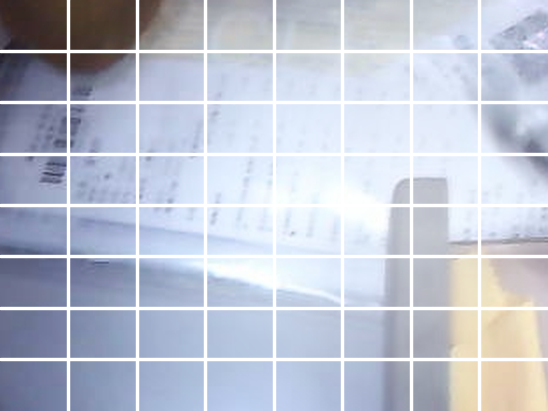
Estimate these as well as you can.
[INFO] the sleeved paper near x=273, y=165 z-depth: 34.2 cm
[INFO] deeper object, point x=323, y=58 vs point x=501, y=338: Point x=323, y=58
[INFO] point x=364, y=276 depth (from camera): 31.5 cm
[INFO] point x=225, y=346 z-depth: 32.1 cm
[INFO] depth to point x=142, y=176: 35.5 cm
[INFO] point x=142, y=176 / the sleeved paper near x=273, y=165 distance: 5.6 cm
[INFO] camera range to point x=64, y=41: 35.4 cm
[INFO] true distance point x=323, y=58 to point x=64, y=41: 10.7 cm
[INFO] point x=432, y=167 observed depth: 32.4 cm
